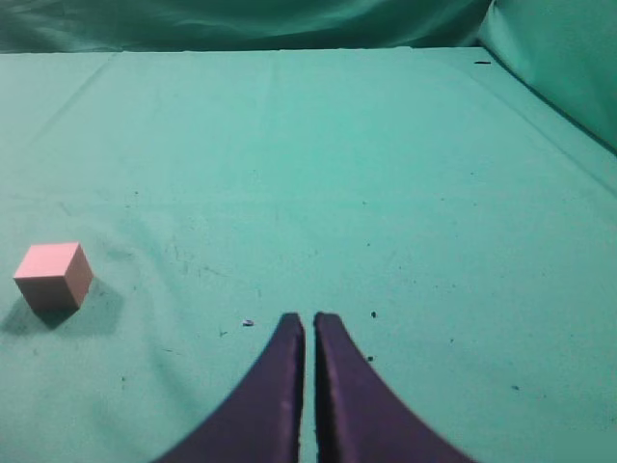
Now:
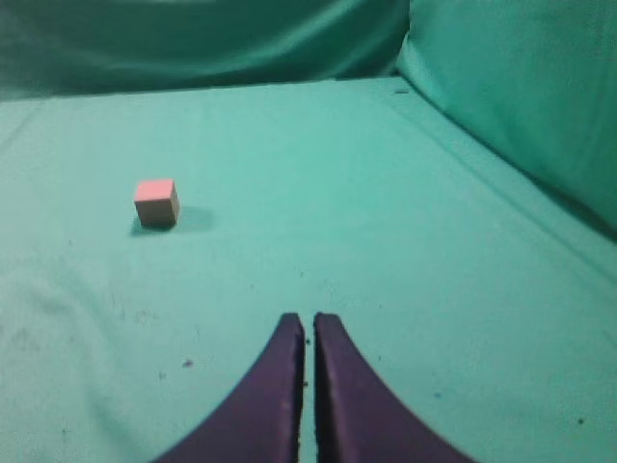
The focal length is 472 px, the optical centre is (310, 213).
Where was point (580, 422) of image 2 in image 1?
out of view
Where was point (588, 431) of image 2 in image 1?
out of view
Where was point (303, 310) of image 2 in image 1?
[368, 282]
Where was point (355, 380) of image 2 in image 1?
on the gripper
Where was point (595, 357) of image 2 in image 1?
out of view
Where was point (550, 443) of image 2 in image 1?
out of view
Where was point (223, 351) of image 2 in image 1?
hidden
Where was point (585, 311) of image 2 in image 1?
out of view
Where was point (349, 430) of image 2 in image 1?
on the gripper
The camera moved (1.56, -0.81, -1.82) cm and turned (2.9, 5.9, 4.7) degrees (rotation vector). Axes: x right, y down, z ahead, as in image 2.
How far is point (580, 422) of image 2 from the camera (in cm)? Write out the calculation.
Match in image 1: out of view, so can't triangulate
Depth by eye ≈ 25.7 cm
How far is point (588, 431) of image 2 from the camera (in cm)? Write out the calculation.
Match in image 1: out of view, so can't triangulate
Depth by eye ≈ 25.1 cm
